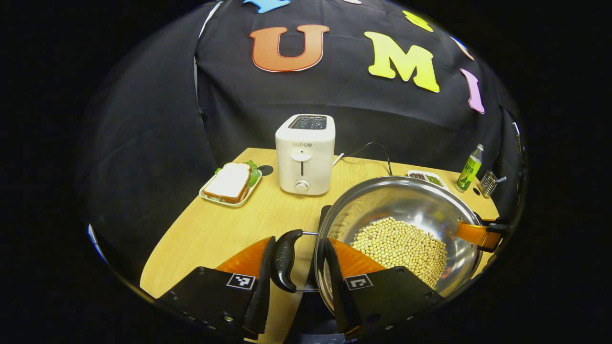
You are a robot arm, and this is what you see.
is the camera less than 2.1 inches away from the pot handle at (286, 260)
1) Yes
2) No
2) No
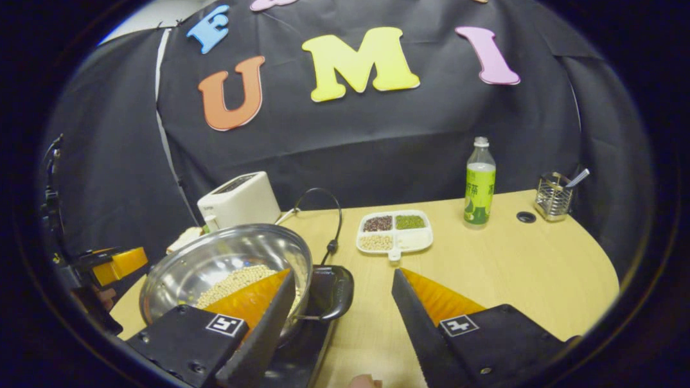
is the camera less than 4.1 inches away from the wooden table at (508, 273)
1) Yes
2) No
2) No
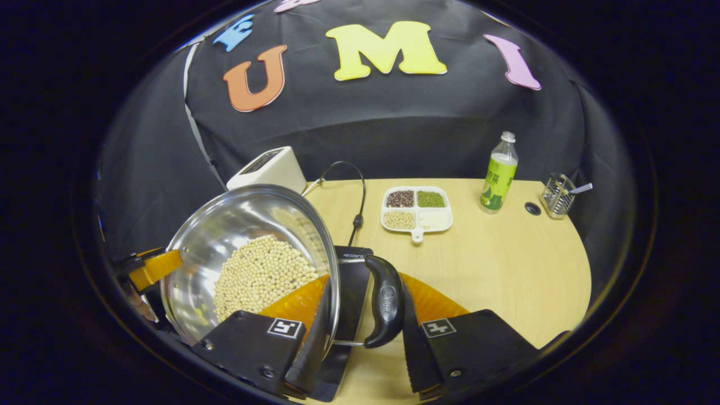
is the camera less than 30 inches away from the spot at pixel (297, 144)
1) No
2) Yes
2) Yes
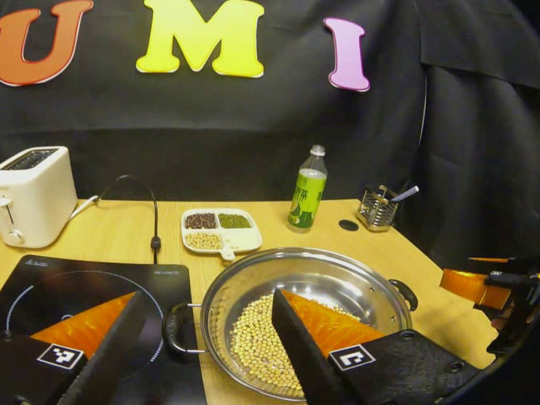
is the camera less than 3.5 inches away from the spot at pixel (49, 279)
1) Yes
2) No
2) No
